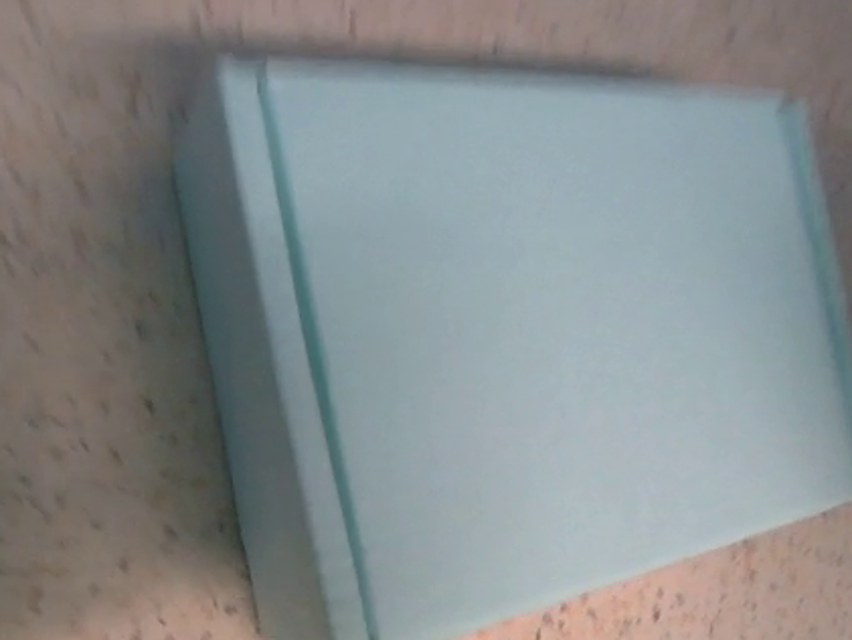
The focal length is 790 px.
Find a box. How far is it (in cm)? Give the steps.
Position in the image: (525, 318)
Edges: (478, 71), (576, 595)
Size in the image = sqrt((576 - 478)^2 + (595 - 71)^2) = 533 px
Real size: about 10.3 cm
Distance from the camera = focal length * real size / size in the image = 790 * 10.3 / 533 = 15.3 cm
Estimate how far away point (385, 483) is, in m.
0.133
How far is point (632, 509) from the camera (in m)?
0.157
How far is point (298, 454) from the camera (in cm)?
12.8
